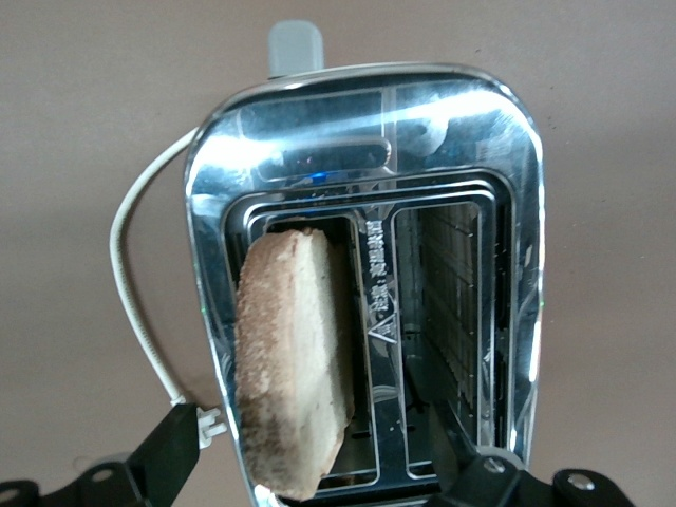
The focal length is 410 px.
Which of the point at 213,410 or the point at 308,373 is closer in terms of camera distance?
the point at 308,373

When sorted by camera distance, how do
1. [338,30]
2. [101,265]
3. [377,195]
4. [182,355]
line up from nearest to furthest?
1. [377,195]
2. [338,30]
3. [101,265]
4. [182,355]

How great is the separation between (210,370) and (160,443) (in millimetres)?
275

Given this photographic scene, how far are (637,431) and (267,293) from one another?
48.7 centimetres

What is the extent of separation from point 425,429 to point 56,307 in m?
0.330

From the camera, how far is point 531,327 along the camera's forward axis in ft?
0.613

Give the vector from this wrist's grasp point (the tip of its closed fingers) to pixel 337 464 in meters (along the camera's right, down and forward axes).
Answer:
(0.008, 0.041, 0.040)

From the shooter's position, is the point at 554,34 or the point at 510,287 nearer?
the point at 510,287

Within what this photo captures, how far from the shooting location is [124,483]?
0.101 meters

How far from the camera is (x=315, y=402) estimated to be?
0.512ft

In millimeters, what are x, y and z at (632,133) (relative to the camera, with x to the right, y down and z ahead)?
(248, -106, 346)

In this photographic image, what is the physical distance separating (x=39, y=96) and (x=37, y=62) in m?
0.024

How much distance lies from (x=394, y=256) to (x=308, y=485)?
9.3cm

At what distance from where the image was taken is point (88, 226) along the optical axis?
13.36 inches

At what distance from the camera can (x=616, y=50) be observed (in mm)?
327

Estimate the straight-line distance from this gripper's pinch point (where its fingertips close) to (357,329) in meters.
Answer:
0.041

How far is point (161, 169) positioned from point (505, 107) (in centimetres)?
27.2

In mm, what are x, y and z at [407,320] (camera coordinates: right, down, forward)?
(38, 37, 240)

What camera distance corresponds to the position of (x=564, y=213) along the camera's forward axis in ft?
1.191

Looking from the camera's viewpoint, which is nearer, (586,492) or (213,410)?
(586,492)

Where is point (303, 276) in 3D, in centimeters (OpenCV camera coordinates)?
(-1.4, 0.7, 14.7)

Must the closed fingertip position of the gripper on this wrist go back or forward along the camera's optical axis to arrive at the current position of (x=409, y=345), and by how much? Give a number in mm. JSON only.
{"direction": "forward", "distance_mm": 66}

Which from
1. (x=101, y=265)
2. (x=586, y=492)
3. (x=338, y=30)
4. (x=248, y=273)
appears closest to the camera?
(x=586, y=492)

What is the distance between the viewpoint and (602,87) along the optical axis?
0.334m

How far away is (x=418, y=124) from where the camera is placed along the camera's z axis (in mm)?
155

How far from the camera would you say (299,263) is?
14.5 centimetres

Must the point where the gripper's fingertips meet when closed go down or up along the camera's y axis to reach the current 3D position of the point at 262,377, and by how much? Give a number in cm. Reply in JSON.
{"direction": "up", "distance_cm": 2.2}
